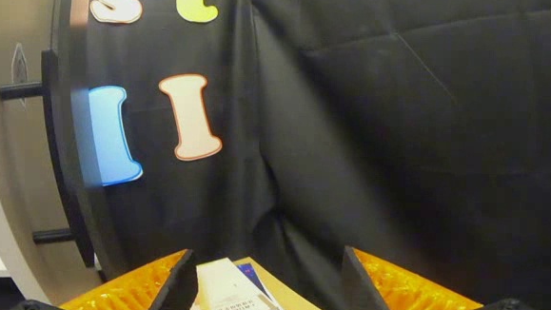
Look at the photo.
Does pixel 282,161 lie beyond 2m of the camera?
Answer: No.
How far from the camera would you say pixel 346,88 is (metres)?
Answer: 0.757m.
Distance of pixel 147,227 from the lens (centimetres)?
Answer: 85.0cm.
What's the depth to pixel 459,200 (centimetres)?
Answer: 56.4cm.
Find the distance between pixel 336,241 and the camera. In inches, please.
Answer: 33.7in.
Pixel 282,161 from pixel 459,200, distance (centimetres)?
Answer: 57.3cm.
